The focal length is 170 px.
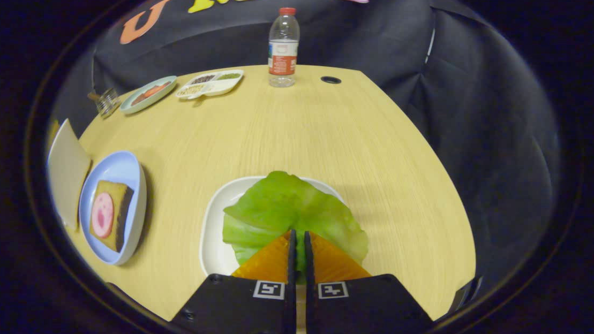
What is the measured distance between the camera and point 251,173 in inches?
8.24

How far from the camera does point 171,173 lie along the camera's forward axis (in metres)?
0.196

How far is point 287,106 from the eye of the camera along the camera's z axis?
1.044 feet

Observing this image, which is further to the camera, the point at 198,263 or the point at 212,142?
the point at 212,142

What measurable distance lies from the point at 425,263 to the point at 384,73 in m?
0.834

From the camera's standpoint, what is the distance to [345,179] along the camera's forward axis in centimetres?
21.2

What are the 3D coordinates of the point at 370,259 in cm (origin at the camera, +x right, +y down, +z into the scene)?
(7.5, 11.1, 14.3)

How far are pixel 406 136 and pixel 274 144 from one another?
9.85 inches

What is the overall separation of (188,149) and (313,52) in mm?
649

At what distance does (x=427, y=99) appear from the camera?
22.01 inches

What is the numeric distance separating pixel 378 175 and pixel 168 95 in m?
0.592

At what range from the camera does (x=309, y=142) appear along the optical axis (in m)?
0.253

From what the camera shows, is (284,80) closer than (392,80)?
Yes

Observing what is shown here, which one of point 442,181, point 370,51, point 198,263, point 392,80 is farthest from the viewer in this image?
point 392,80

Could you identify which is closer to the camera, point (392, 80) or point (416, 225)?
point (416, 225)

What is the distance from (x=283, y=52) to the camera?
28.5cm

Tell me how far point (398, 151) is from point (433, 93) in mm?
607

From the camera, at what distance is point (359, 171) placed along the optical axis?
0.734ft

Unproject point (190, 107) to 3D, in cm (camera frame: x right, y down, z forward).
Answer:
(-24.2, -15.3, 31.3)

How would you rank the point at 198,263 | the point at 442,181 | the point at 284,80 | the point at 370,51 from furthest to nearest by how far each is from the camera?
the point at 370,51, the point at 284,80, the point at 442,181, the point at 198,263

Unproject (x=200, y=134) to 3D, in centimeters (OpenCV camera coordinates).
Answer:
(-16.2, -6.1, 25.2)

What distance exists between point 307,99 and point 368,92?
185 millimetres

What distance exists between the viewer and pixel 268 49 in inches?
20.65
